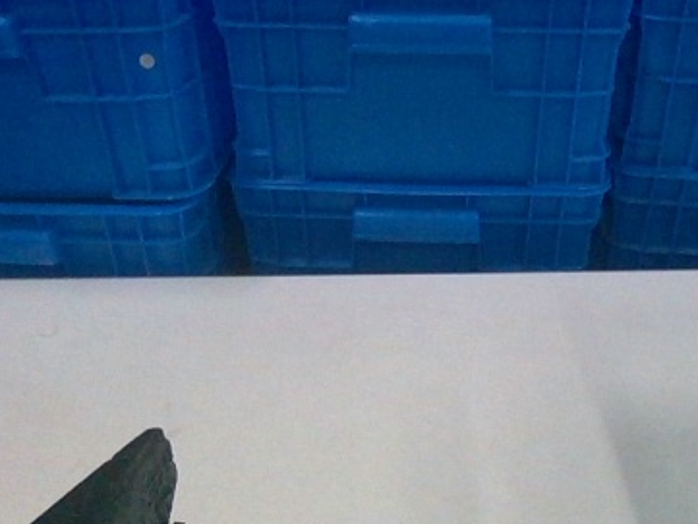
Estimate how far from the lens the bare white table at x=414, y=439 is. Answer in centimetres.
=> Depth: 45.5 cm.
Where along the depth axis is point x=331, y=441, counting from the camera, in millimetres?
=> Approximately 459 mm.
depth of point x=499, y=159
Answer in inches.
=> Around 24.3 in.
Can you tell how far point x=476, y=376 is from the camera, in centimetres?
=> The depth is 50.2 cm.
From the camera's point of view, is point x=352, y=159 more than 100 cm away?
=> no
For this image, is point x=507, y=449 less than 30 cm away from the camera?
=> no
